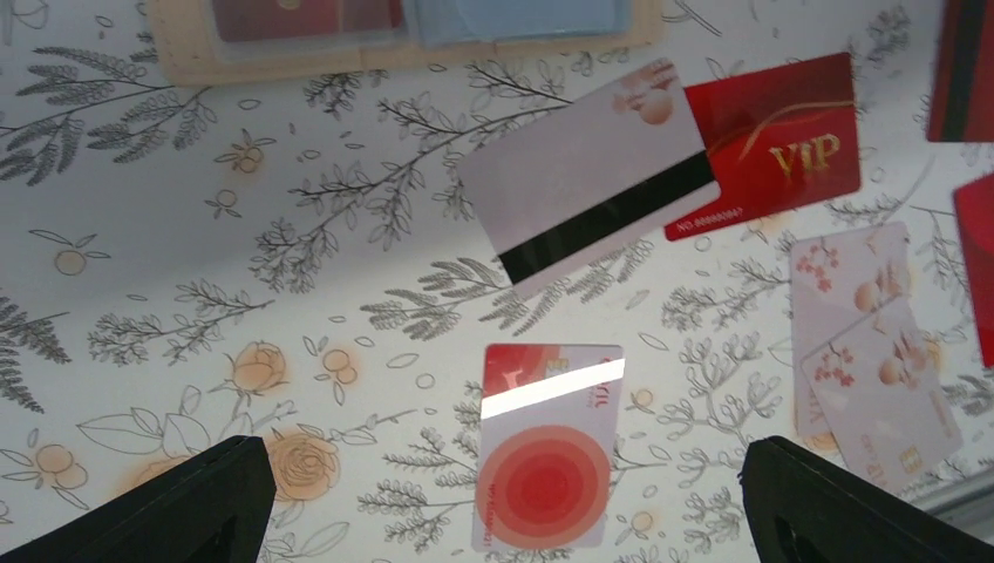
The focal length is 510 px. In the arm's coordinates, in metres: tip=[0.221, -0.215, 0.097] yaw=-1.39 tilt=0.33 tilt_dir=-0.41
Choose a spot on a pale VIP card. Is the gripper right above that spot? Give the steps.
Pale VIP card: at (550, 384)
Spot straight below the gripper: (460, 336)
Error right in the picture ≈ 0.033 m
Error up in the picture ≈ -0.021 m
Picture right, in the arm's axes = (cos(yaw), sin(yaw)) = (cos(-1.39), sin(-1.39)) = (0.180, -0.984)
Picture up, in the arm's axes = (-sin(yaw), cos(yaw)) = (0.984, 0.180)
Move = error right × picture right + error up × picture up = 0.033 × (0.180, -0.984) + (-0.021) × (0.984, 0.180) = (-0.015, -0.036) m
New position = tip + move = (0.221, -0.215) + (-0.015, -0.036) = (0.206, -0.251) m
Distance to move = √((-0.015)² + (-0.036)²) = 0.039 m
Lined up (within 0.02 m)? 0.039 ≥ 0.02, so no
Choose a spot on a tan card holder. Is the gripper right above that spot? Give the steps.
Tan card holder: at (195, 65)
Spot straight below the gripper: (460, 336)
Error right in the picture ≈ -0.078 m
Error up in the picture ≈ 0.090 m
Picture right, in the arm's axes = (cos(yaw), sin(yaw)) = (cos(-1.39), sin(-1.39)) = (0.180, -0.984)
Picture up, in the arm's axes = (-sin(yaw), cos(yaw)) = (0.984, 0.180)
Move = error right × picture right + error up × picture up = -0.078 × (0.180, -0.984) + 0.090 × (0.984, 0.180) = (0.075, 0.093) m
New position = tip + move = (0.221, -0.215) + (0.075, 0.093) = (0.296, -0.122) m
Distance to move = √(0.075² + 0.093²) = 0.119 m
Lined up (within 0.02 m)? 0.119 ≥ 0.02, so no
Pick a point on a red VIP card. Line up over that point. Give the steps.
Red VIP card: at (961, 123)
Spot straight below the gripper: (460, 336)
Error right in the picture ≈ 0.203 m
Error up in the picture ≈ 0.076 m
Picture right, in the arm's axes = (cos(yaw), sin(yaw)) = (cos(-1.39), sin(-1.39)) = (0.180, -0.984)
Picture up, in the arm's axes = (-sin(yaw), cos(yaw)) = (0.984, 0.180)
Move = error right × picture right + error up × picture up = 0.203 × (0.180, -0.984) + 0.076 × (0.984, 0.180) = (0.111, -0.186) m
New position = tip + move = (0.221, -0.215) + (0.111, -0.186) = (0.332, -0.401) m
Distance to move = √(0.111² + (-0.186)²) = 0.217 m
Lined up already (within 0.02 m)? 0.217 ≥ 0.02, so no
